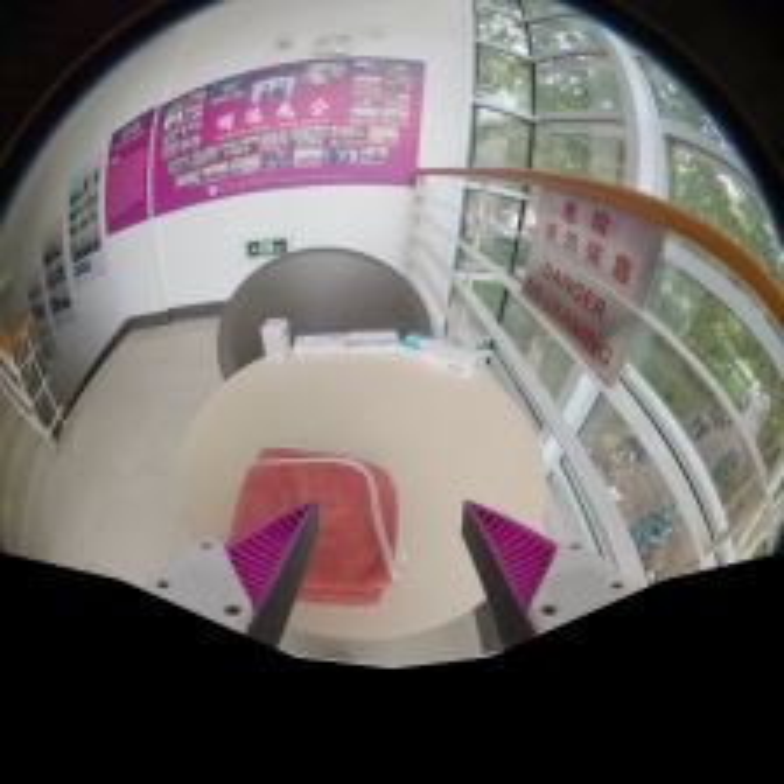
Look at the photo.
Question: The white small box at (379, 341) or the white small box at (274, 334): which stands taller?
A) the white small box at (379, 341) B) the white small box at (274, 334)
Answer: B

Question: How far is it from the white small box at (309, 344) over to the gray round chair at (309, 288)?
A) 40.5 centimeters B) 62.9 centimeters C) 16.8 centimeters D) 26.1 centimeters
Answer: B

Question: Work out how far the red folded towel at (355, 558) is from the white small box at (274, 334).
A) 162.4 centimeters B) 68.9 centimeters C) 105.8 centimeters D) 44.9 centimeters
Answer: D

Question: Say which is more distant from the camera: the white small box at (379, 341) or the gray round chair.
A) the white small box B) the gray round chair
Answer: B

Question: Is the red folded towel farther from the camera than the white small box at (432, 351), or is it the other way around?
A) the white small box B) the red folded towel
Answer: A

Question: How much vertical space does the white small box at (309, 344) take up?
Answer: 1.5 centimeters

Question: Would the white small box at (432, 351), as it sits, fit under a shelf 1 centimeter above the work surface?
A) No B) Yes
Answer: A

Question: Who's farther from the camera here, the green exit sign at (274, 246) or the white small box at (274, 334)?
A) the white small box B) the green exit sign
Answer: B

